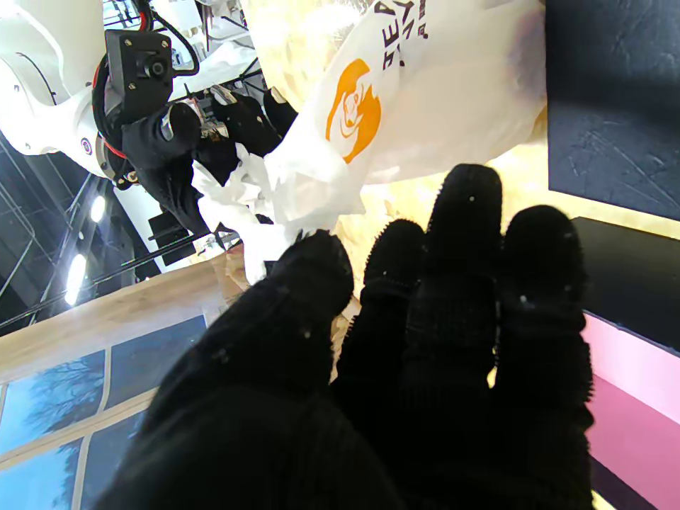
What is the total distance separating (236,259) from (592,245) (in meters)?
1.036

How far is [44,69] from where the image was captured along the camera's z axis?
299 mm

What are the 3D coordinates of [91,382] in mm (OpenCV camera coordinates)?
(-527, 269, 791)

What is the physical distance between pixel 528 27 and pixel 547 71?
26mm

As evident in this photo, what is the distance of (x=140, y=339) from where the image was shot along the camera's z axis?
0.896m

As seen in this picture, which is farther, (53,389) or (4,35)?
(53,389)

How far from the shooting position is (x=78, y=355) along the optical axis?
34.57 inches

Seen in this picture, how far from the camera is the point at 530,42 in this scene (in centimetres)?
19.2

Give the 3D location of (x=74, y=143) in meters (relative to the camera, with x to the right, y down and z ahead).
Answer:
(-0.204, -0.085, 0.289)

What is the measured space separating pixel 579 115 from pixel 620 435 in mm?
196

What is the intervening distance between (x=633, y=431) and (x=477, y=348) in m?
0.224

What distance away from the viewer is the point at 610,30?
0.547ft

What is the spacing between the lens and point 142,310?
100.8 cm

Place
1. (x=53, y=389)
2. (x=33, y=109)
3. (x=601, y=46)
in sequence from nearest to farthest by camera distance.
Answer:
(x=601, y=46)
(x=33, y=109)
(x=53, y=389)

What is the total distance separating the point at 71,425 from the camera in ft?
2.220

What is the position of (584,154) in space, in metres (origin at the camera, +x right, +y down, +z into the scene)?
(0.124, -0.051, 0.200)

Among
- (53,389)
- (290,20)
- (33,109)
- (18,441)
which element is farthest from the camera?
(53,389)

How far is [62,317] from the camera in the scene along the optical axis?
1029 mm

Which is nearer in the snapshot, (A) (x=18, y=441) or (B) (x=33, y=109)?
(B) (x=33, y=109)

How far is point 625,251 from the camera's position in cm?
20.5

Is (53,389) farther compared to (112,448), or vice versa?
(53,389)

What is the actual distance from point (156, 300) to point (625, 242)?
41.80 inches

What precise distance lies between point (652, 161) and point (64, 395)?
978mm
